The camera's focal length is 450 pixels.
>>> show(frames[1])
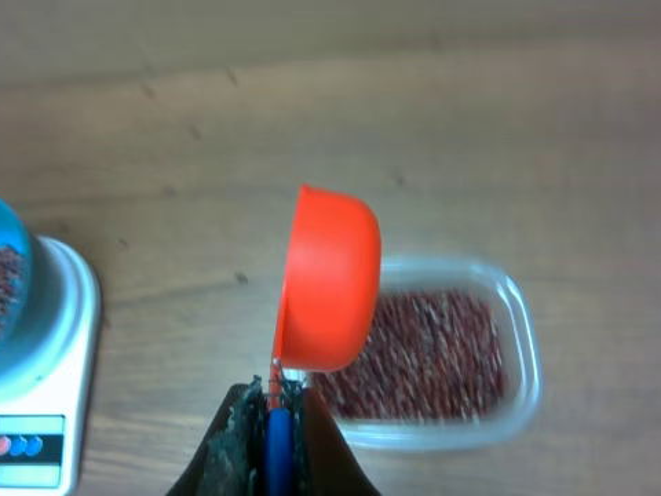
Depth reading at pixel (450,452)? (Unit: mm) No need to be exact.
337 mm

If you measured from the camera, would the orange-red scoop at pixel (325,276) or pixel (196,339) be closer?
The orange-red scoop at pixel (325,276)

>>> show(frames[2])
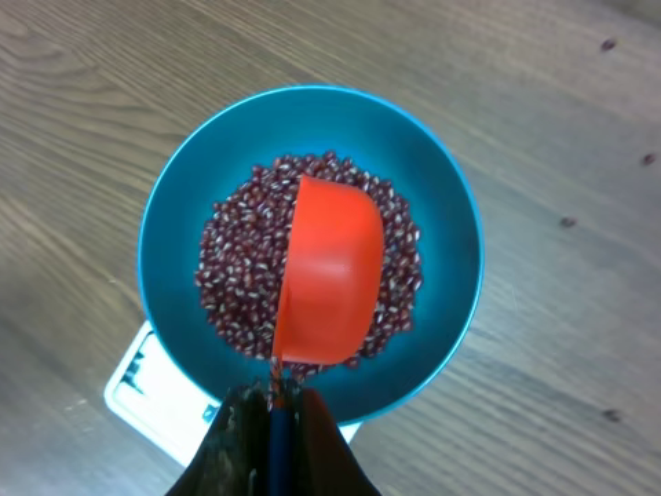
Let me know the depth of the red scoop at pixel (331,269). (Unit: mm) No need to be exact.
127 mm

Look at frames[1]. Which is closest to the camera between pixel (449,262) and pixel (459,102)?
Pixel (449,262)

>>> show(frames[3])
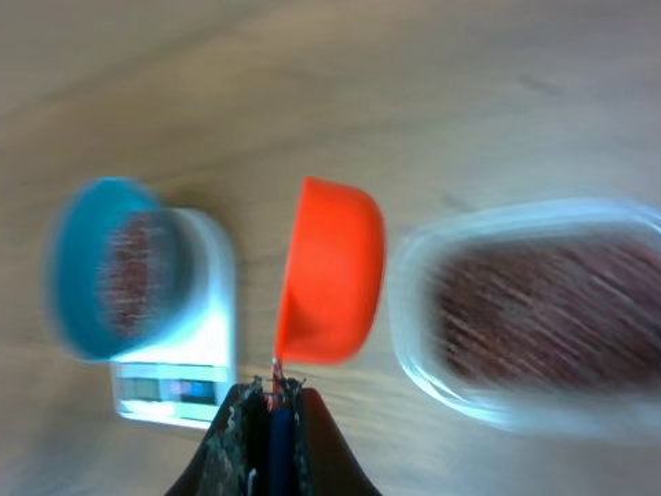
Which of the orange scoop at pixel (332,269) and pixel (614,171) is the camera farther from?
Pixel (614,171)

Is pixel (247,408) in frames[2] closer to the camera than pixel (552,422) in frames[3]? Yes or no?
Yes

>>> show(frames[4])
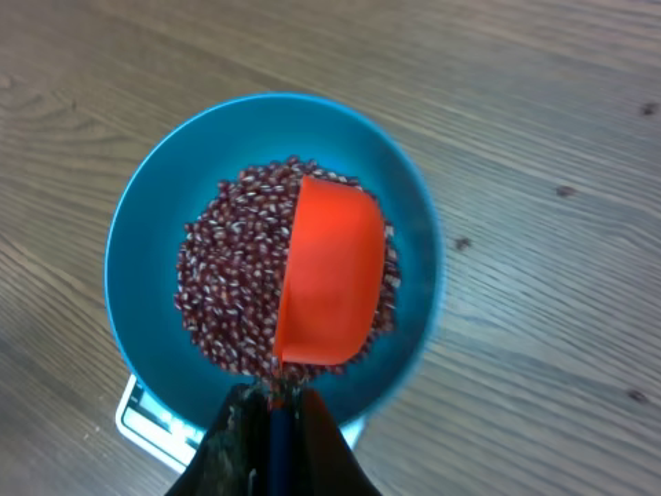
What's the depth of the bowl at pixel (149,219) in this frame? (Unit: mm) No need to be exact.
246 mm

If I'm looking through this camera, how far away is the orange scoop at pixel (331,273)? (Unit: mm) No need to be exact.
124 mm

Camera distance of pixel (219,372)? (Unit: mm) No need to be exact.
253 mm

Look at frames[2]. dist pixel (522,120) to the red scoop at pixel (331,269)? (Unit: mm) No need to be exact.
264 mm

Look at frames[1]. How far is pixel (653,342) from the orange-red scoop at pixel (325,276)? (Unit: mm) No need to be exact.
338 mm

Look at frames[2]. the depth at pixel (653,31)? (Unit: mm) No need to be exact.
341 mm

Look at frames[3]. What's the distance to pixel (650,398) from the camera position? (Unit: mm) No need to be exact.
287 mm

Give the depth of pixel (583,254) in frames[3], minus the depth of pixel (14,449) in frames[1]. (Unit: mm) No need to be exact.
-56 mm

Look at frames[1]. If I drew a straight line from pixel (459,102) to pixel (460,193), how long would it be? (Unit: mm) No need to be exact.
99 mm

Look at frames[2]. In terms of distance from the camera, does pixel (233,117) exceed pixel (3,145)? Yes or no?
No

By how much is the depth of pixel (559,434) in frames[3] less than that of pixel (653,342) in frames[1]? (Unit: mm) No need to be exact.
47 mm

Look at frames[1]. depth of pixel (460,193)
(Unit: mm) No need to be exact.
411 mm

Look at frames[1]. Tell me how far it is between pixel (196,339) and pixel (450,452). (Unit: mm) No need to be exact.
221 mm

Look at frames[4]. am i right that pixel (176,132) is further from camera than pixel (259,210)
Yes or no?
No

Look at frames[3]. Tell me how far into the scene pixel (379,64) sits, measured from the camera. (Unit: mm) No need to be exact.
397 mm

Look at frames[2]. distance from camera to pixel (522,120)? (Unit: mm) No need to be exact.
332 mm

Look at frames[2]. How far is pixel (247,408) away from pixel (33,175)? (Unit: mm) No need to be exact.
345 mm

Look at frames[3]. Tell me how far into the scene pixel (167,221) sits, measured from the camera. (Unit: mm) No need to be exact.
392 mm

